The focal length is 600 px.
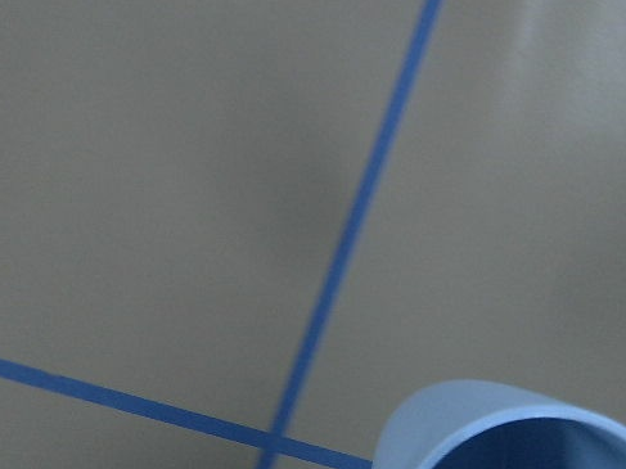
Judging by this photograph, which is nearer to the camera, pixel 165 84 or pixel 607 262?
pixel 165 84

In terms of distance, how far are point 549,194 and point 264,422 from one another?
21.9 cm

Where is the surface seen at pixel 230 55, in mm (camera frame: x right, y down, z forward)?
(-47, -102, 344)

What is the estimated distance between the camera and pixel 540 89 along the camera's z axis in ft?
1.174

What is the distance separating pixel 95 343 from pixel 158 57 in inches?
6.54

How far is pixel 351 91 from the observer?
350 millimetres

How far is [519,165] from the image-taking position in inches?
14.11

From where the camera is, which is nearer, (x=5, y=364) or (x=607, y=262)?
(x=5, y=364)

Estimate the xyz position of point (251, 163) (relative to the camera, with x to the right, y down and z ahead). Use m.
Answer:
(-0.036, -0.041, 0.347)

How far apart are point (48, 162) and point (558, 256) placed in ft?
0.997

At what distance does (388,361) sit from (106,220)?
183 millimetres

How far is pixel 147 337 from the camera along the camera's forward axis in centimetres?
34.6

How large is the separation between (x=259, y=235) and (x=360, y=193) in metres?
0.065

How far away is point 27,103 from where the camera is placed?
13.28 inches

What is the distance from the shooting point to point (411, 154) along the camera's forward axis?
35.4cm

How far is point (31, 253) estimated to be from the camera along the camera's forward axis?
1.117 ft

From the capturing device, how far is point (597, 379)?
366mm

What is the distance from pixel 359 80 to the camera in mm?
350

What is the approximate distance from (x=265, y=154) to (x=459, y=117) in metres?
0.118

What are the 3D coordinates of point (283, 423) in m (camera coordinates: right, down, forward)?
(-0.017, 0.111, 0.354)
